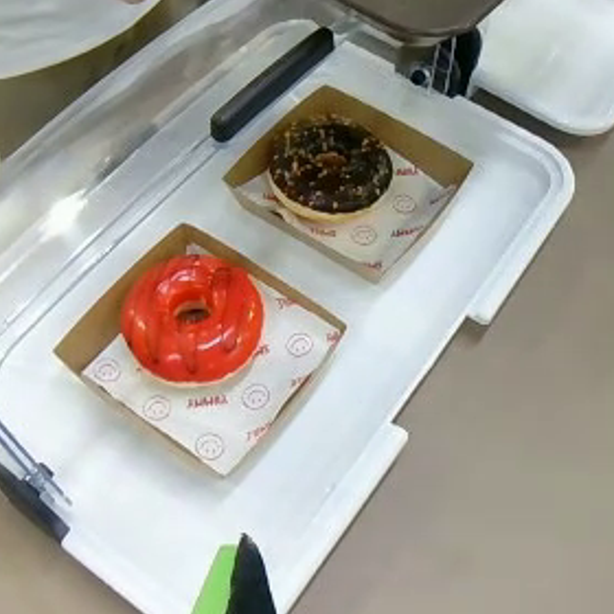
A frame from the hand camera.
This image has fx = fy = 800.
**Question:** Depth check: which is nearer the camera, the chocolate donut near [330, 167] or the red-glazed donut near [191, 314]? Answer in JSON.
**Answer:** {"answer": "red-glazed donut"}

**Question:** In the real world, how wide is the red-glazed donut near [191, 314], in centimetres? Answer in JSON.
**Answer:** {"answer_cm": 9.1}

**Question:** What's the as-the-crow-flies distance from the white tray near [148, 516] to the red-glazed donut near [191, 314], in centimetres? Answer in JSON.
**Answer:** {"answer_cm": 13.1}

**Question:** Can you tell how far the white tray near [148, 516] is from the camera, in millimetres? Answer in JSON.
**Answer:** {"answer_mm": 451}

